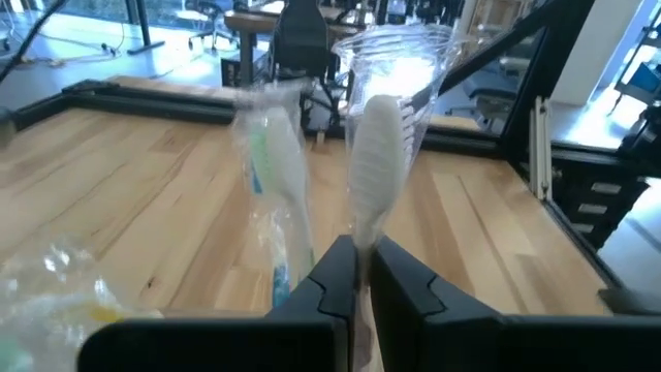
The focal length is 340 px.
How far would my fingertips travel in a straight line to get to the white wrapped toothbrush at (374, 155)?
around 3.3 centimeters
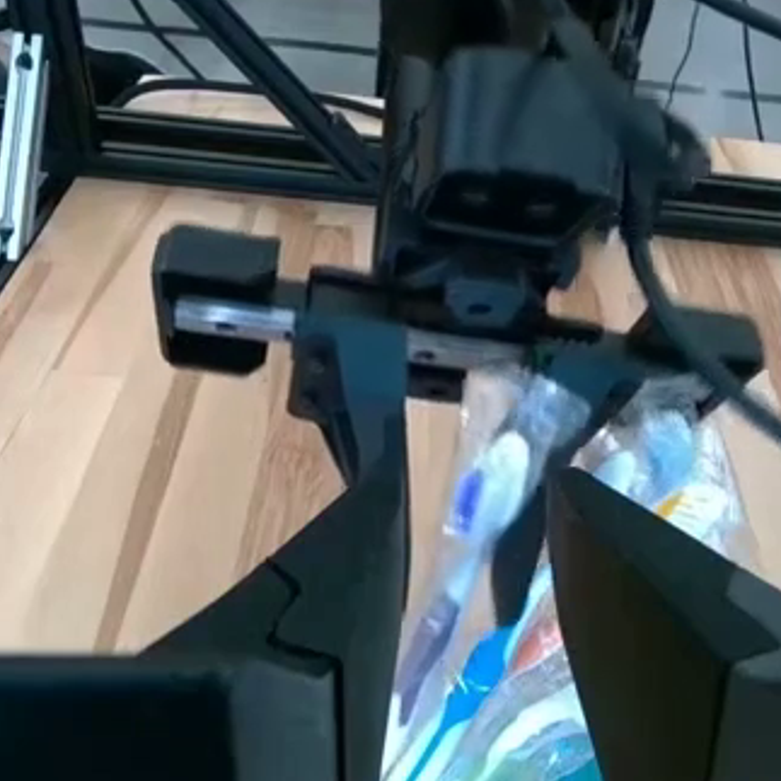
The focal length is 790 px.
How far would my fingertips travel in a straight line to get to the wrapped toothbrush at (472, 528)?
around 9.6 centimeters
